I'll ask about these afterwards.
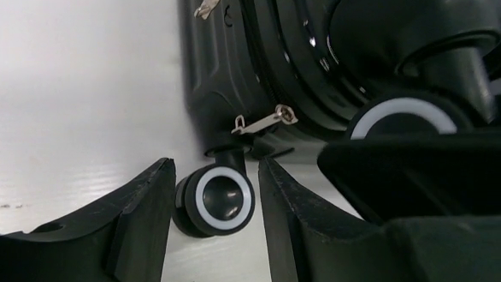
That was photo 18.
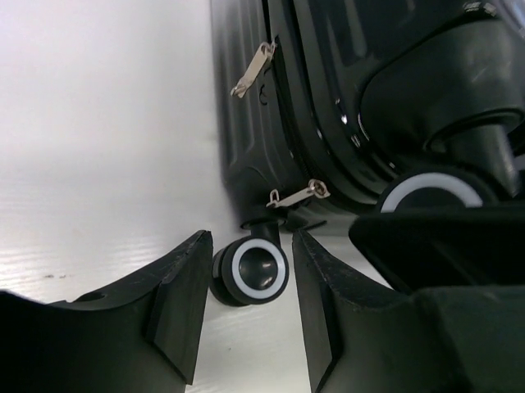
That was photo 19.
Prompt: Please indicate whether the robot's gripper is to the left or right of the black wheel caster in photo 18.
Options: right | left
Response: left

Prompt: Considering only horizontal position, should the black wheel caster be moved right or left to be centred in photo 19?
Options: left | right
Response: left

